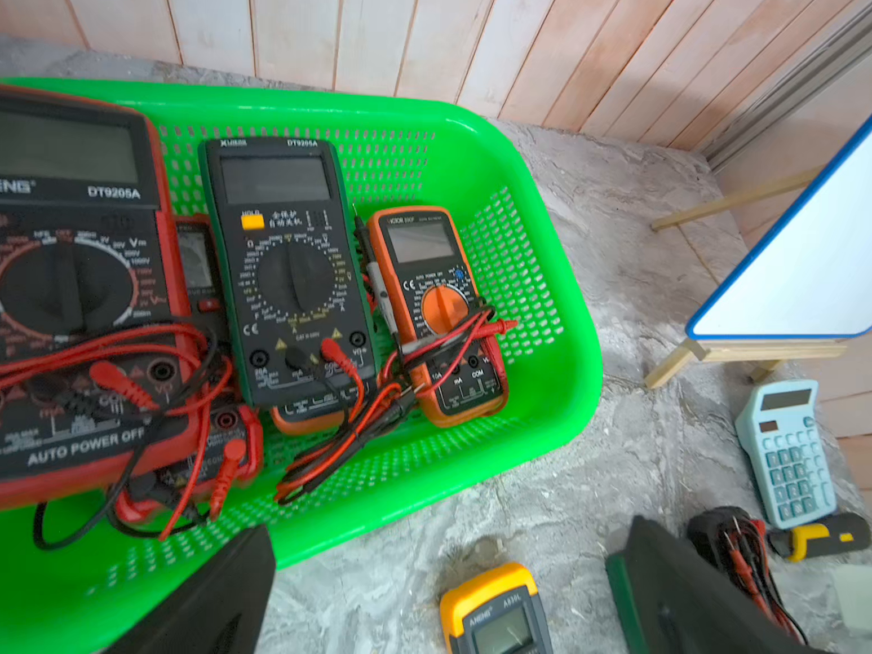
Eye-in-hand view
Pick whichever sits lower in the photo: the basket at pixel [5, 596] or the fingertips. The basket at pixel [5, 596].
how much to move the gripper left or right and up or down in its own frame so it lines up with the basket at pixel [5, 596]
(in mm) Left: 178 millimetres, then down: 71 millimetres.
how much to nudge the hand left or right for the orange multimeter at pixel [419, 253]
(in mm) Left: 24 millimetres.
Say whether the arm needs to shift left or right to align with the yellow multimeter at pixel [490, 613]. Right.
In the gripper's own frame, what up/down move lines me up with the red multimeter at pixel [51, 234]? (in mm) Up: 44 millimetres.
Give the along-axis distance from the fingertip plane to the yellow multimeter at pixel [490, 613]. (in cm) 8.3 centimetres.
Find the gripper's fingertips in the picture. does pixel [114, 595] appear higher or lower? Lower.
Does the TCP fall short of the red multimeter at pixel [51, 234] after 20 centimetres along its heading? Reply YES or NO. NO.
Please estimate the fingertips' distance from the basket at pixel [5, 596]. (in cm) 19.3 centimetres.
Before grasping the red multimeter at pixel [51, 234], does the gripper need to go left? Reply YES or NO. YES.
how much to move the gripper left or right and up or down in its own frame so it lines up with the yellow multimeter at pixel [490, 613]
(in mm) Right: 28 millimetres, then down: 190 millimetres.
